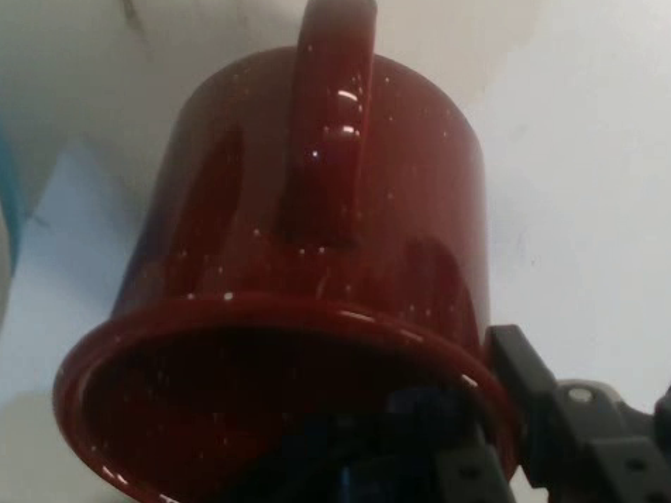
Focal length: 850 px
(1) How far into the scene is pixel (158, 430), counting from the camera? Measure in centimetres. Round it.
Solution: 20 centimetres
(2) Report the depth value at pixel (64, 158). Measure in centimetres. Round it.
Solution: 30 centimetres
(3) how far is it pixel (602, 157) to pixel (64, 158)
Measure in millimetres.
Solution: 185 millimetres
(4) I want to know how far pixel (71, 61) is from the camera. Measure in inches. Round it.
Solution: 11 inches
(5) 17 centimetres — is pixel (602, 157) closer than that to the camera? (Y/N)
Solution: N
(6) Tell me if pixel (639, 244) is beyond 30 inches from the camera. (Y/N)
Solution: N
